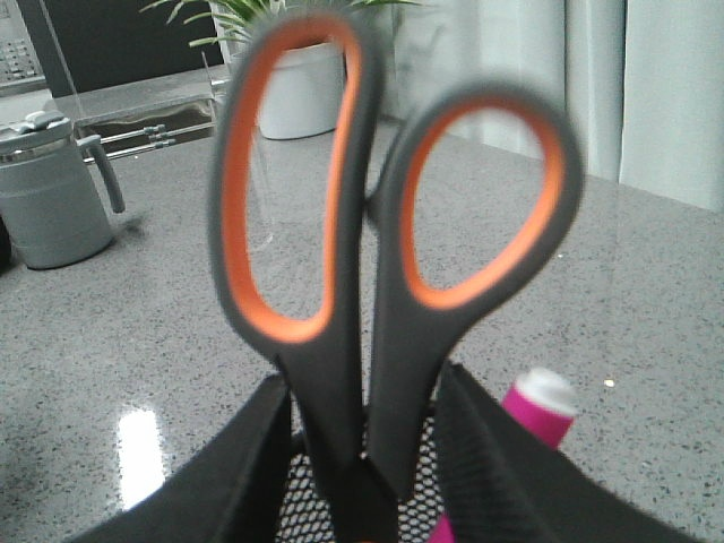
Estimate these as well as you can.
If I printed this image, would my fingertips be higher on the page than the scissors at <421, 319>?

No.

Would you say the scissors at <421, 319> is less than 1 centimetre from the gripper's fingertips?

No.

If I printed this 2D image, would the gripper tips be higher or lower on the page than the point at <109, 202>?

Lower.

